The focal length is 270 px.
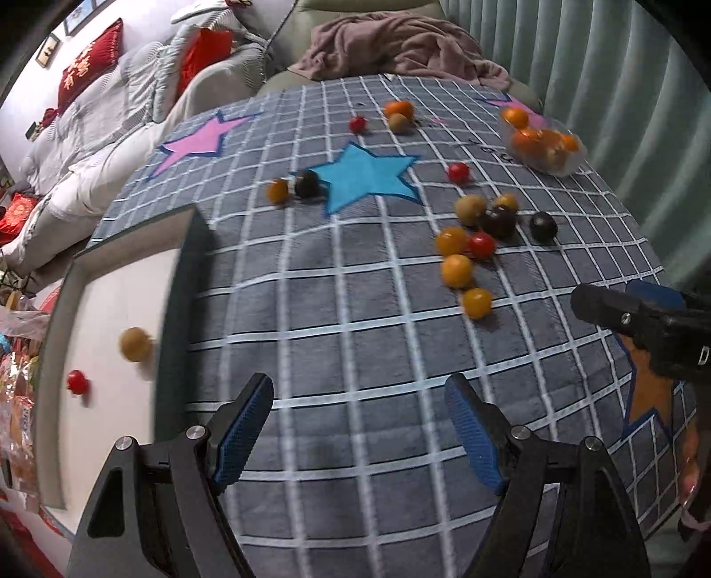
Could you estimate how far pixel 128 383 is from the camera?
0.148m

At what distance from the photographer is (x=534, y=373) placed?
14.4cm

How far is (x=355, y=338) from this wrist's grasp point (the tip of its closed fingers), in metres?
0.037

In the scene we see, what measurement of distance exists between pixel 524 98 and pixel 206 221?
1.007 metres

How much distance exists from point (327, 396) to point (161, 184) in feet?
1.207

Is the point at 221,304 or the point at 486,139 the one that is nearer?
the point at 221,304

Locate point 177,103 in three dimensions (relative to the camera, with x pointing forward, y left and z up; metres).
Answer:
(0.606, 0.633, 0.703)

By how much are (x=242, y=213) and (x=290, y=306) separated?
11.8cm

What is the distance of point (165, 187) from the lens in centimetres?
28.0

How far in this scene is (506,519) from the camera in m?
0.041

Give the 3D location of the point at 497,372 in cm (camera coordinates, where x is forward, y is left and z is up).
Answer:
(14.8, -8.5, -4.1)

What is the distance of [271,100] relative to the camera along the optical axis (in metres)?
0.402

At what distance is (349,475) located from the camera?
0.126 meters

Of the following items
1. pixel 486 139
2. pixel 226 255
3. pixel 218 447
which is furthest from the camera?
pixel 486 139

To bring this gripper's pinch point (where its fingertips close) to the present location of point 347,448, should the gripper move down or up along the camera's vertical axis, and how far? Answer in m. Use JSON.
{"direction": "down", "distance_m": 0.043}

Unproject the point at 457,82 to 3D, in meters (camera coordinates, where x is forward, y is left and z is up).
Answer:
(0.415, -0.212, 0.473)

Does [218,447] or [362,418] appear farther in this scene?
[362,418]

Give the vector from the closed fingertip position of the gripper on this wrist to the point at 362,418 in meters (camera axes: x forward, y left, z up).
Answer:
(0.011, -0.003, -0.028)

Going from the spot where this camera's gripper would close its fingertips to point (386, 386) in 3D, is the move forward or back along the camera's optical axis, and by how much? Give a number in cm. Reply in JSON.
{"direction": "forward", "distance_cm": 1.9}

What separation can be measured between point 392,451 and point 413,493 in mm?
28

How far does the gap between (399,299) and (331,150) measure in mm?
204

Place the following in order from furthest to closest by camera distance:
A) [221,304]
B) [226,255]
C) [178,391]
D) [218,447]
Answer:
[226,255] > [221,304] > [178,391] > [218,447]

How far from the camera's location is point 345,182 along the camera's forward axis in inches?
9.50

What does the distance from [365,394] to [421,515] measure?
0.078 meters

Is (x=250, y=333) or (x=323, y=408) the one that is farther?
(x=250, y=333)

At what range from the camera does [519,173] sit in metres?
0.249

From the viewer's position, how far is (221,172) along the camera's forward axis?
27.5cm
